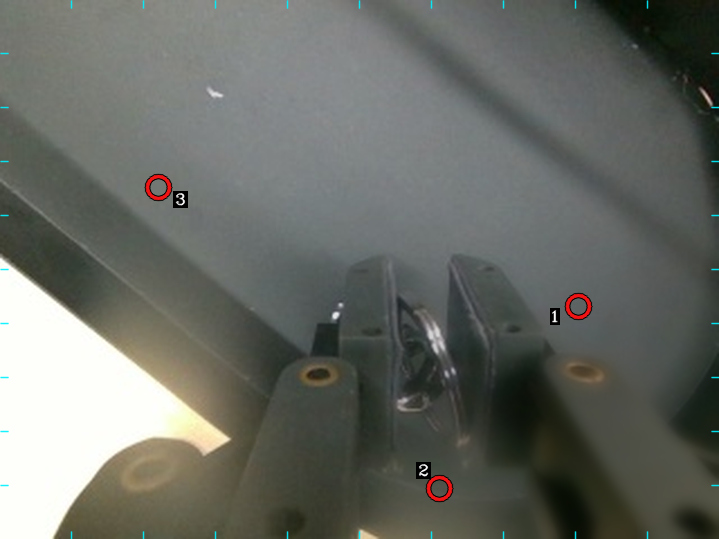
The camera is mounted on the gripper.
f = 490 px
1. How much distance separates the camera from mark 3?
0.136 m
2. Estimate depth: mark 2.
0.135 m
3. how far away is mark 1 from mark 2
0.066 m
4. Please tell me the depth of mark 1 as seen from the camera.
0.140 m
